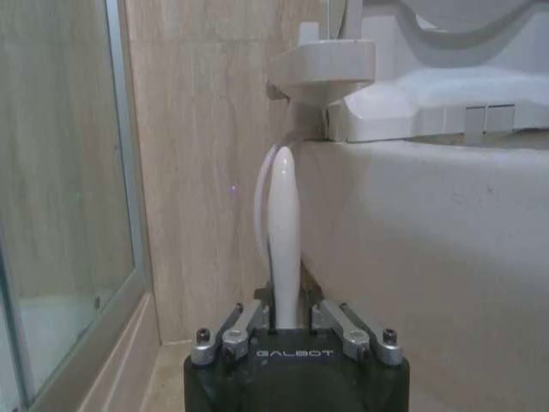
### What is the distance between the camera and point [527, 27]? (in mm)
405 mm

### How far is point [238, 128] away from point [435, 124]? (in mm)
457 mm

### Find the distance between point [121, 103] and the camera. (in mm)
640 mm

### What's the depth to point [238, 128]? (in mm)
702 mm

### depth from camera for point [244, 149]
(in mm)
710 mm

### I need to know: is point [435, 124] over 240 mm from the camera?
Yes

